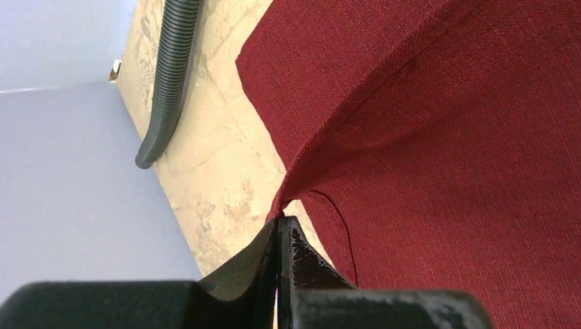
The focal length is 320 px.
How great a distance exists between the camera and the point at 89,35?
1.305 ft

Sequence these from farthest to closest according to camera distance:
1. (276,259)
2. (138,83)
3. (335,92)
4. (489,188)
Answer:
1. (138,83)
2. (335,92)
3. (489,188)
4. (276,259)

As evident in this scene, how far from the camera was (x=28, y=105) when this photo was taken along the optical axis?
1.447ft

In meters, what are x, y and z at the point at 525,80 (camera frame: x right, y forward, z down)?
(0.090, 0.120, -0.032)

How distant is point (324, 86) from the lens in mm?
190

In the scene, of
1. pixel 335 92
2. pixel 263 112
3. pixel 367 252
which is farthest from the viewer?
pixel 263 112

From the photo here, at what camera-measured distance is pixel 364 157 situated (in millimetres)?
182

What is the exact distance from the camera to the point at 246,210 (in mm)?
300

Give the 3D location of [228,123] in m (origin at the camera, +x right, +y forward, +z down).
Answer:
(-0.053, 0.279, -0.035)

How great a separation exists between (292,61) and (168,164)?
25.9cm

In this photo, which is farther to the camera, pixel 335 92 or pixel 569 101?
pixel 335 92

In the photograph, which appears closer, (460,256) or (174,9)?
(460,256)

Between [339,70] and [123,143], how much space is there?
41.5 cm

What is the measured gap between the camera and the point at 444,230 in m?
0.164

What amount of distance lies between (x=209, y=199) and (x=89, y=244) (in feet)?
0.650

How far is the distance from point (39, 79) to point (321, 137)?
1.445 ft

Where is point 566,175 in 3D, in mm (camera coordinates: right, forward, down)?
(106, 119, 4)

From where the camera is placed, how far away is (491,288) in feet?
0.499

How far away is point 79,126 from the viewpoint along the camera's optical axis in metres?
0.465

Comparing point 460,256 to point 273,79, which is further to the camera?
point 273,79

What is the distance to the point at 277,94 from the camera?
8.65 inches

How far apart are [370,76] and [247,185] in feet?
0.522

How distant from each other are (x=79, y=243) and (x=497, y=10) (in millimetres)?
484
